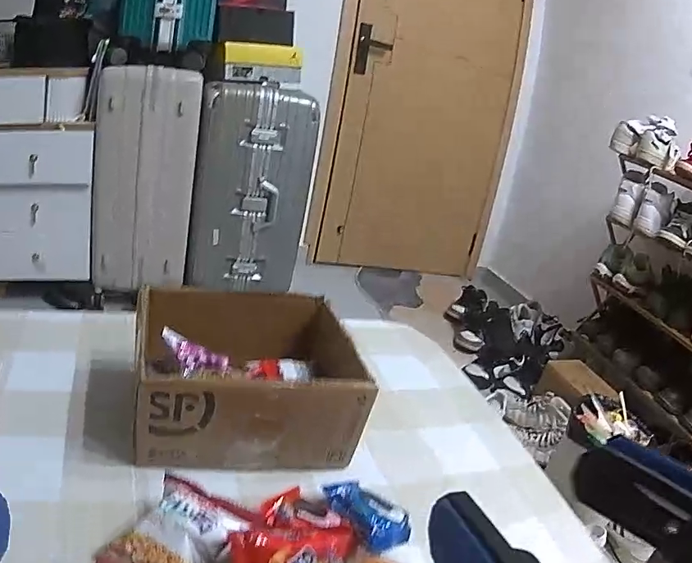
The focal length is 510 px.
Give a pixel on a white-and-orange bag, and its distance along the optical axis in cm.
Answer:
[163,544], 32.3 cm

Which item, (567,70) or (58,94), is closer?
(58,94)

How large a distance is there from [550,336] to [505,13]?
172.0 cm

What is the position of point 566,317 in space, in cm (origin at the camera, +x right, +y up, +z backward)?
(117.1, -14.6, -246.0)

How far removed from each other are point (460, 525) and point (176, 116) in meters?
1.57

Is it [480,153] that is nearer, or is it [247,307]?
[247,307]

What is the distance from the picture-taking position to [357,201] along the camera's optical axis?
255.4 centimetres

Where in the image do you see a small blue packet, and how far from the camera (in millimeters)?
[369, 511], 423 millimeters

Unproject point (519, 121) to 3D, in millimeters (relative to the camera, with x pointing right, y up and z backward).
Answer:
(1074, 955, -2800)

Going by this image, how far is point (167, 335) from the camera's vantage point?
1.552ft

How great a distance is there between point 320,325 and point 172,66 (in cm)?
122.7

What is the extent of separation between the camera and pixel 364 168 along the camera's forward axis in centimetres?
249.2

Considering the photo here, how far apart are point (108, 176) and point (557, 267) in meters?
2.20

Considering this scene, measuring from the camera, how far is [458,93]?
8.335 ft

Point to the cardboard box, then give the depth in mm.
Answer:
(252, 418), 444 mm

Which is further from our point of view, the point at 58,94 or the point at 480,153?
the point at 480,153

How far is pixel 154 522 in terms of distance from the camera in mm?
337

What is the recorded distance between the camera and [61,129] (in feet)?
4.45

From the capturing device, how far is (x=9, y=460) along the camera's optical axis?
0.39m

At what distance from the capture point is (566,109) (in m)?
2.50

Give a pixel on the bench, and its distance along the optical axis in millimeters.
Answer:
[37,405], 477 millimeters
